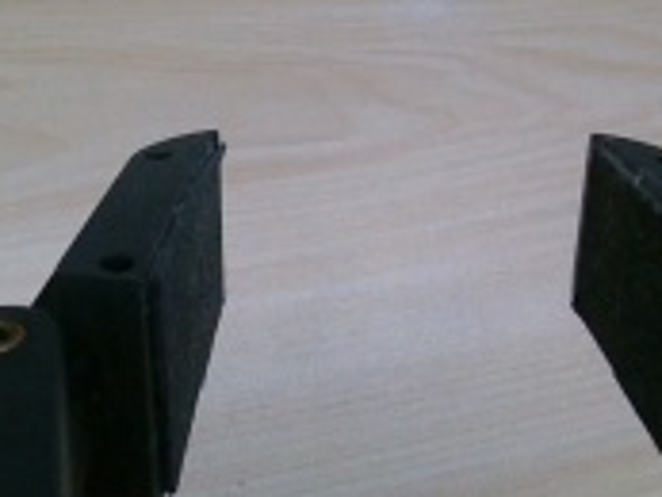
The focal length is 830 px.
Estimate the distance from the camera to the spot at (x=503, y=326). Use centimeters. Roughly is fine. Don't use digits.
Answer: Twenty centimetres
How much distance separates the camera from the spot at (x=281, y=177)? Use centimeters. Roughly is fine. Don't use digits.
Answer: Twenty-one centimetres
Checking: how far is the spot at (x=453, y=391) from my camera right now? Use centimeters. Roughly is fine. Don't use digits.
Answer: Nineteen centimetres
Looking at this photo, what's the depth of the spot at (x=361, y=361)? Use centimeters. Roughly is fine. Don't use digits.
Answer: Nineteen centimetres
Give me the range from the camera to the spot at (x=453, y=453). Use centimeters. Roughly is fine. Don't use digits.
Answer: Eighteen centimetres
